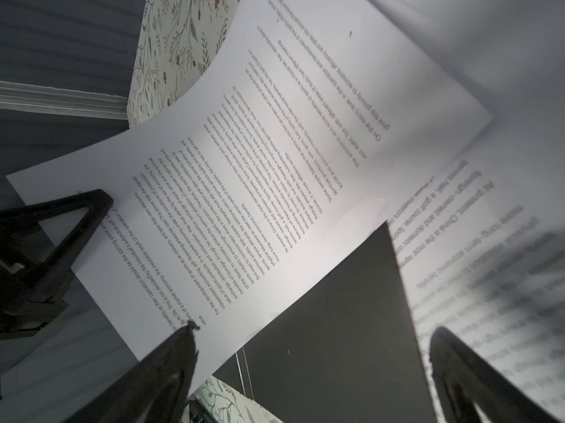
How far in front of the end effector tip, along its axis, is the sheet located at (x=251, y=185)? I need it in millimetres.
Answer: About 118 millimetres
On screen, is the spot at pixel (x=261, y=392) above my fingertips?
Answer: No
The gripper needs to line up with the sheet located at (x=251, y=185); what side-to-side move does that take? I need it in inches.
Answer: Left 1.9 inches
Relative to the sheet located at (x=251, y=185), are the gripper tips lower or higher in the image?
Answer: Lower
